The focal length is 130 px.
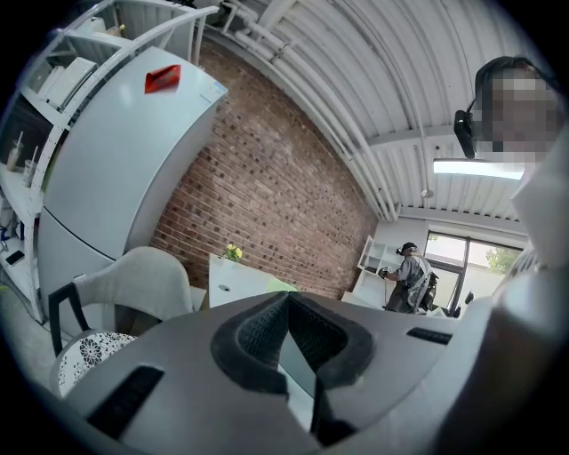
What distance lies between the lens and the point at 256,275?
3.314ft

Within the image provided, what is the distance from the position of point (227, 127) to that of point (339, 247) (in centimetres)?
214.2

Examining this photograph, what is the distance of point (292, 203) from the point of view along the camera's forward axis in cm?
144.9

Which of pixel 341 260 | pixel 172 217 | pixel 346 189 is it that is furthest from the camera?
pixel 341 260

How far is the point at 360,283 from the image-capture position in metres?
2.516

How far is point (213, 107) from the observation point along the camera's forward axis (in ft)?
1.500

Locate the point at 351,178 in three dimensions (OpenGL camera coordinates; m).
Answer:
(1.081, 0.779, -2.038)

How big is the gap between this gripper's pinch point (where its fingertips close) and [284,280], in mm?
1556

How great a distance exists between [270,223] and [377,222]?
9.294ft

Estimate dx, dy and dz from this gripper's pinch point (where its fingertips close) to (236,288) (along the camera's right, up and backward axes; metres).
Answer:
(-0.265, -0.270, -0.514)

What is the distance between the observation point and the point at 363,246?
2592 millimetres

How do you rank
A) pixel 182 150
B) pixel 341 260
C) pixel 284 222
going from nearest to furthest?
pixel 182 150, pixel 284 222, pixel 341 260

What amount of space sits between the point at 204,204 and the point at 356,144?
6.675 ft

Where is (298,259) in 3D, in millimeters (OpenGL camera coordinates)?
(146, -432, -1619)

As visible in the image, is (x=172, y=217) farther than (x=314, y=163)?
No

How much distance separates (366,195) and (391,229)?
1136 mm

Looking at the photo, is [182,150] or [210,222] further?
[210,222]

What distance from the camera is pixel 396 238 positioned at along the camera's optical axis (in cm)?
247.1

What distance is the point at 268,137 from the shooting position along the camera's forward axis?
1182 millimetres

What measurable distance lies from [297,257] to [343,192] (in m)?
1.222

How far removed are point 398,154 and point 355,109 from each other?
3.116 ft

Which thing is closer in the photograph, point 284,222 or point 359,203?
point 284,222

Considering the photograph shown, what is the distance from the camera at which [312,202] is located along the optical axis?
1.615m

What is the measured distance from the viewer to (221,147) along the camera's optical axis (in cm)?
97.6

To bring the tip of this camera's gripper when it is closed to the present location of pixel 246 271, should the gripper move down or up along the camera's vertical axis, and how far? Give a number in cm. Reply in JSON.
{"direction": "down", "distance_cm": 30.2}

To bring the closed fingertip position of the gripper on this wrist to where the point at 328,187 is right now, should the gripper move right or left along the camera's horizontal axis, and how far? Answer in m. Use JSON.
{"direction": "right", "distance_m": 0.562}

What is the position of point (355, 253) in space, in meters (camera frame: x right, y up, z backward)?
(1.340, -0.562, -2.425)
